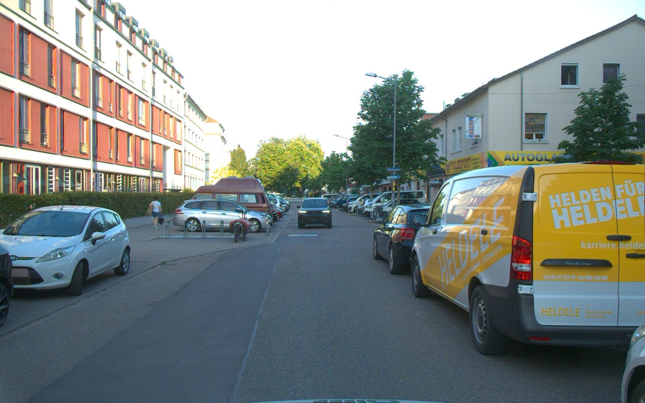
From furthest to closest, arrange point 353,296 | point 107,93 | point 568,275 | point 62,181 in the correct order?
point 107,93, point 62,181, point 353,296, point 568,275

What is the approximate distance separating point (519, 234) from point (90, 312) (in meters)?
6.37

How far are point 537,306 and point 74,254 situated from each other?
7.72 meters

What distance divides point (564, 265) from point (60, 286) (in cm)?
784

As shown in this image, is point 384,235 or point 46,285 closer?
point 46,285

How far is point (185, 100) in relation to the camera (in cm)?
6987

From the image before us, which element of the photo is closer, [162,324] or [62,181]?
[162,324]

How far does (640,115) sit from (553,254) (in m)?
34.0

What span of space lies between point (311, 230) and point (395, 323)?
19386 mm

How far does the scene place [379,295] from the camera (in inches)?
351

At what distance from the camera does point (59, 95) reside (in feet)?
111

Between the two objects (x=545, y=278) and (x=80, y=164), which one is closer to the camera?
(x=545, y=278)

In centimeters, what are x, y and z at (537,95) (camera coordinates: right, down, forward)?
(1274, -596, 3293)

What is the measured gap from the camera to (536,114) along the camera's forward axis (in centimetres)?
3322

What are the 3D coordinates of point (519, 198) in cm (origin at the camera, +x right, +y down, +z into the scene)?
(175, 0, 495)

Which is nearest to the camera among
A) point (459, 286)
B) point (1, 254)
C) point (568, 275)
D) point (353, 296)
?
point (568, 275)

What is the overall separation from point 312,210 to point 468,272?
71.7 feet

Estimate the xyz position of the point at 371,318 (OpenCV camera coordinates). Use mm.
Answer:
(573, 1522, 7170)

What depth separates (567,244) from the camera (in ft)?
15.5

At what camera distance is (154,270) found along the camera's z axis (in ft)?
43.0

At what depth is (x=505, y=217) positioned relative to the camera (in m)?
5.21

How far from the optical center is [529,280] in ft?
15.2

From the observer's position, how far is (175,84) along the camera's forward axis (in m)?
62.9
